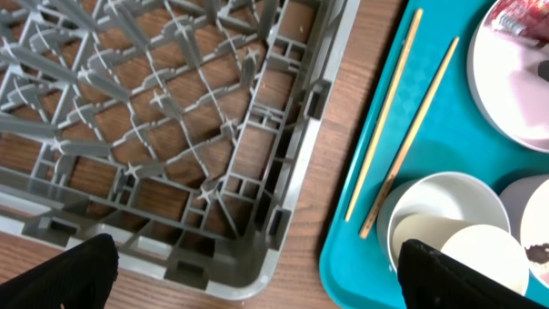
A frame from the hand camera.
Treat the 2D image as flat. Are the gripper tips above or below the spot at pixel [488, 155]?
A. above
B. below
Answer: B
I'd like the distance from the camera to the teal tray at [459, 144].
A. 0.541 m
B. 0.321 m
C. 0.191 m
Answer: B
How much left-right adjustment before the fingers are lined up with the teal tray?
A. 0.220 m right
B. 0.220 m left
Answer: A
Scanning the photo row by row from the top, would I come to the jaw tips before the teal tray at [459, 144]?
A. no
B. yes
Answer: A
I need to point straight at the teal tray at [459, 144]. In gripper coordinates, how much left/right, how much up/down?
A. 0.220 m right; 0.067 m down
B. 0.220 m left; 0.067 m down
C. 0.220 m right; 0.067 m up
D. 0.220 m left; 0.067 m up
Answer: A
